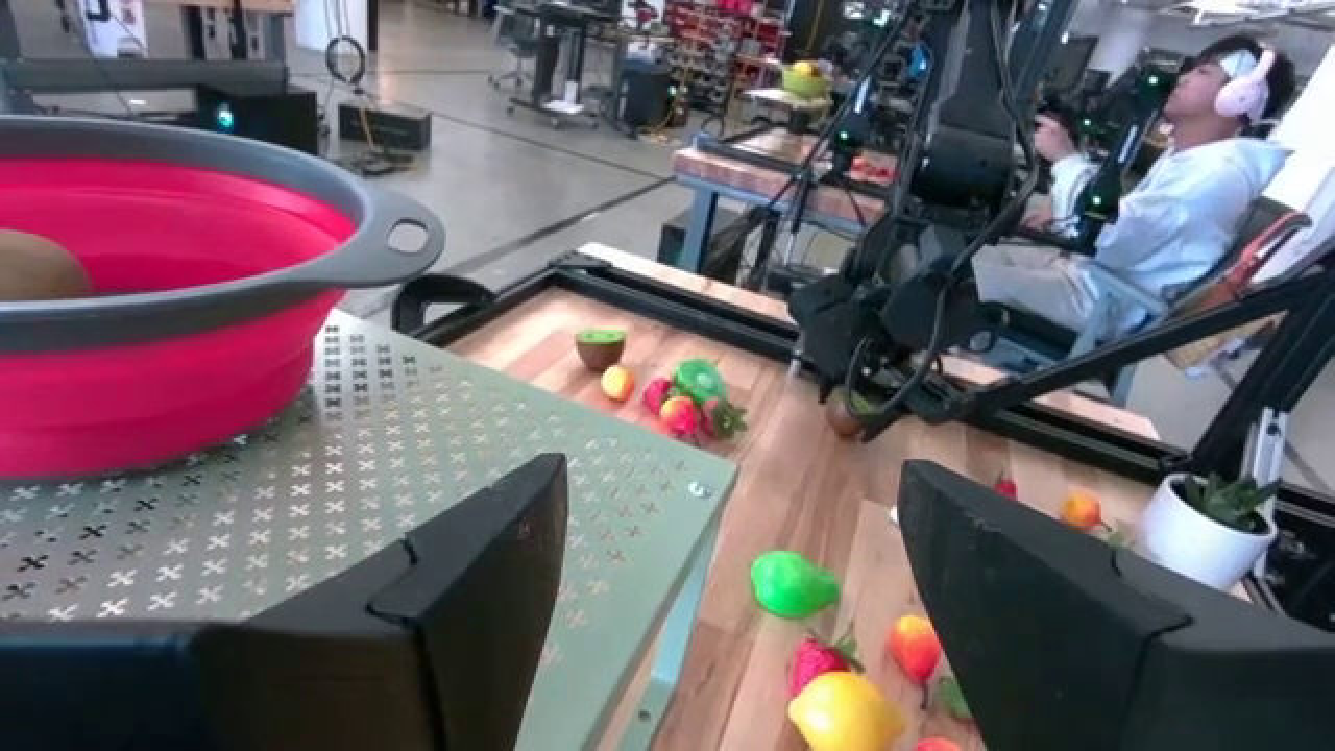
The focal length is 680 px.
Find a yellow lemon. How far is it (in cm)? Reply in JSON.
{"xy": [845, 718], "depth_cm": 33.5}
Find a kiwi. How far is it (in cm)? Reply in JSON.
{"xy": [599, 343], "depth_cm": 64.7}
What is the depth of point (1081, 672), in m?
0.07
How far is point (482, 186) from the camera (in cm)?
414.0
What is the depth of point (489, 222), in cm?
362.0
